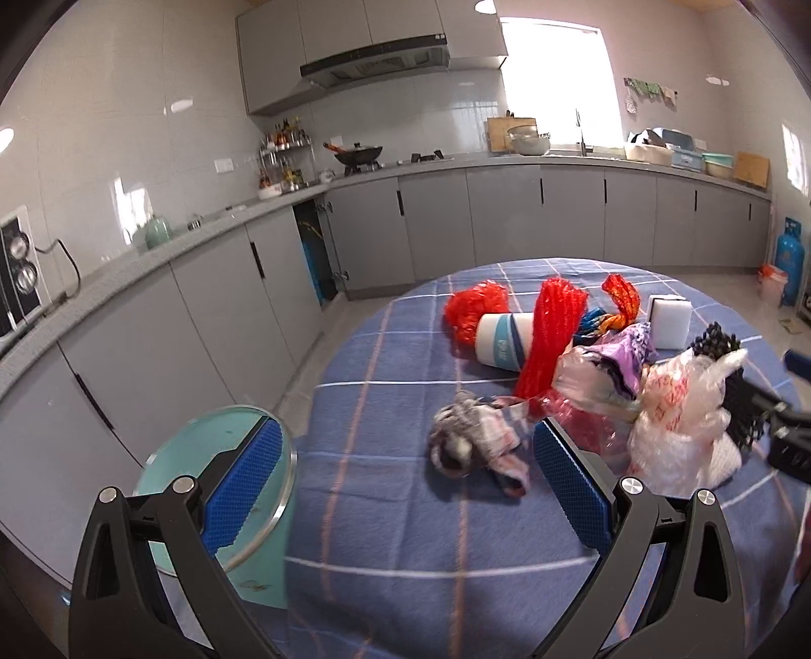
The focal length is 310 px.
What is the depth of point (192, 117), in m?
1.15
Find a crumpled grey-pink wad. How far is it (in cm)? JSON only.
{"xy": [471, 446], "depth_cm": 18.3}
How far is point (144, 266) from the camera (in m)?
0.54
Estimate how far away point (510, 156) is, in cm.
152.8
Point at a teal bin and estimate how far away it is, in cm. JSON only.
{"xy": [189, 456], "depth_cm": 31.1}
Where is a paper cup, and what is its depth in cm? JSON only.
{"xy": [501, 345], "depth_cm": 28.5}
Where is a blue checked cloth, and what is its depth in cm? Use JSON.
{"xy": [384, 537], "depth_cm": 16.8}
